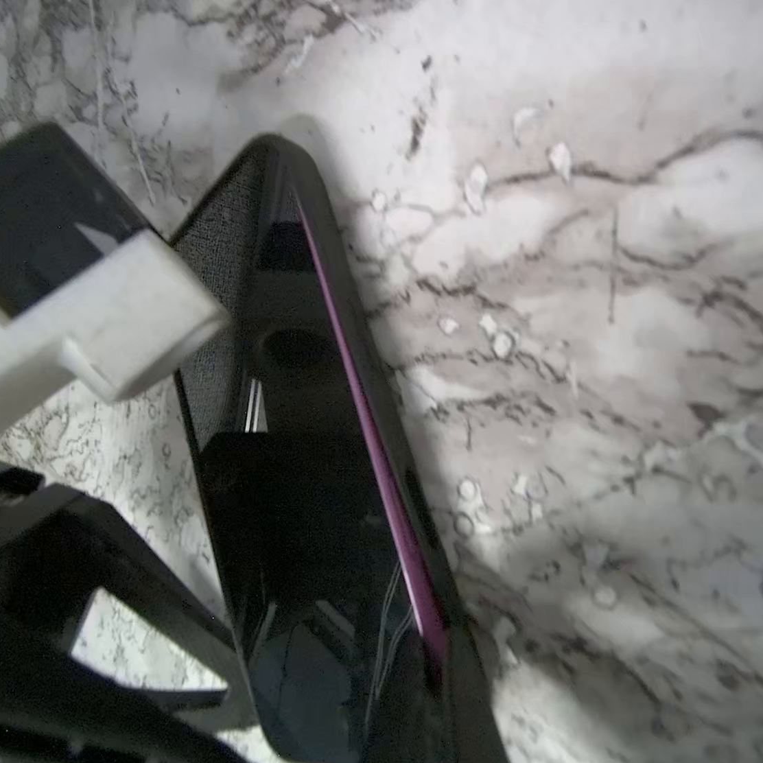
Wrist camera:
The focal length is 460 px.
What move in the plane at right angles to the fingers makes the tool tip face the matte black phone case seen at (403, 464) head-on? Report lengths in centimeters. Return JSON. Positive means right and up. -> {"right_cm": -0.7, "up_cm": 2.6}
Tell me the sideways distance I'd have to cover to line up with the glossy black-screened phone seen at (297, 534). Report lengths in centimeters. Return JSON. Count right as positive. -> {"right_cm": -3.6}
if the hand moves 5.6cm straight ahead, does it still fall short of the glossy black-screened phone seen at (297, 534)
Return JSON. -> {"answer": false}
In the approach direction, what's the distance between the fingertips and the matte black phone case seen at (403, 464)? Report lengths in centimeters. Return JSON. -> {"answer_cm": 2.8}
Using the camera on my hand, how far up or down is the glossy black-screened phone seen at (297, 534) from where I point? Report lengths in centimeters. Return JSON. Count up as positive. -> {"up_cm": 0.3}
